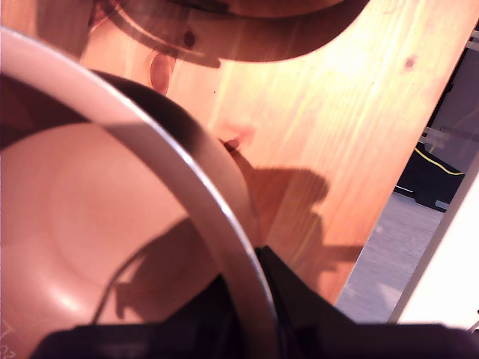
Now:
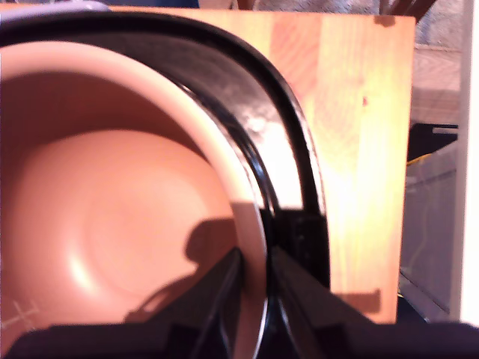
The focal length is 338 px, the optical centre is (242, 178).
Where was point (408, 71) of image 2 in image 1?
out of view
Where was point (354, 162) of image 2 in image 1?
out of view
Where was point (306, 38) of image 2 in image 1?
out of view
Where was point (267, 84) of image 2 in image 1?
out of view
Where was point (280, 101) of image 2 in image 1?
out of view
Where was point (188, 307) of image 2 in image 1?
on the gripper
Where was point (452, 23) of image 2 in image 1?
out of view
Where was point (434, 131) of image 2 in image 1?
out of view
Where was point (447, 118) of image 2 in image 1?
out of view
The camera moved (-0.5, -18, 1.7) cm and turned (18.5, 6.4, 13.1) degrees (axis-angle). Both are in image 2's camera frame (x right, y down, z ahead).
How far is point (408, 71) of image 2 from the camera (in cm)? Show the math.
In image 1: out of view, so can't triangulate
Estimated depth ≈ 28.9 cm
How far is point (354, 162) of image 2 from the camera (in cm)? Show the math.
In image 1: out of view, so can't triangulate
Estimated depth ≈ 28.8 cm
